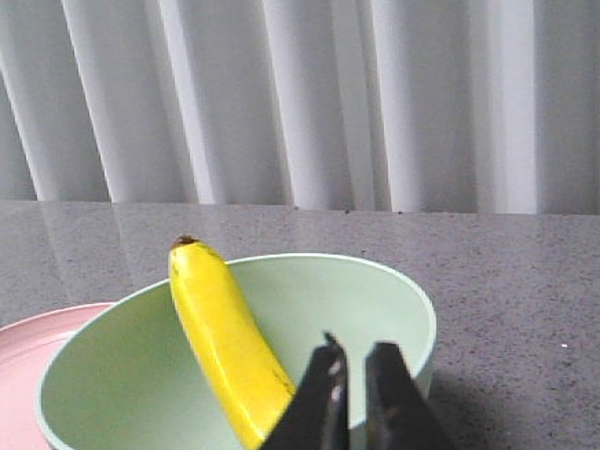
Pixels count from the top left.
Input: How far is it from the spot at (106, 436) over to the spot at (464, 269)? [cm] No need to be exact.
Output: 35 centimetres
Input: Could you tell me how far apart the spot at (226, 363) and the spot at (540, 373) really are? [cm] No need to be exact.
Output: 21 centimetres
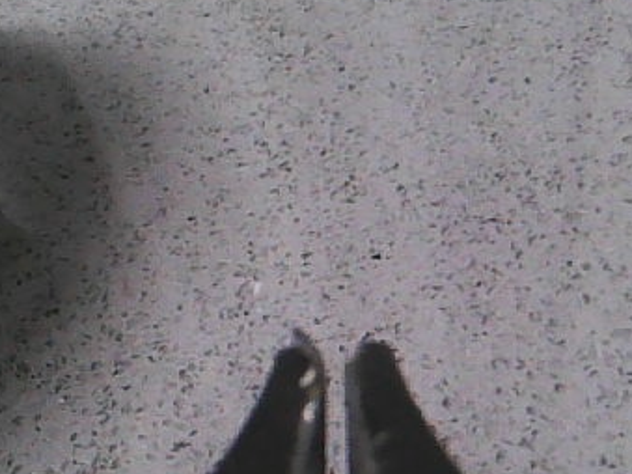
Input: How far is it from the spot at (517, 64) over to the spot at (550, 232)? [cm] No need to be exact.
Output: 7 centimetres
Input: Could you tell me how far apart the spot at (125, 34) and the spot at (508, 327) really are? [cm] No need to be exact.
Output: 19 centimetres
